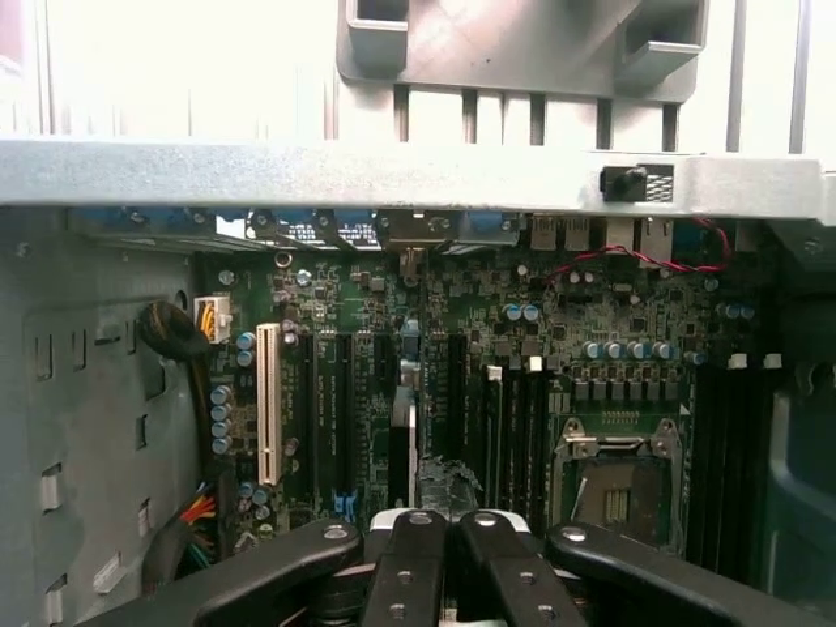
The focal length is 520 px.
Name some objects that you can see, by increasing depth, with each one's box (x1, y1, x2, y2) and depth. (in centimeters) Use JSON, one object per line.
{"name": "black cable bundle", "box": [138, 300, 213, 477], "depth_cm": 21.9}
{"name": "green motherboard", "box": [201, 246, 772, 554], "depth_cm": 29.1}

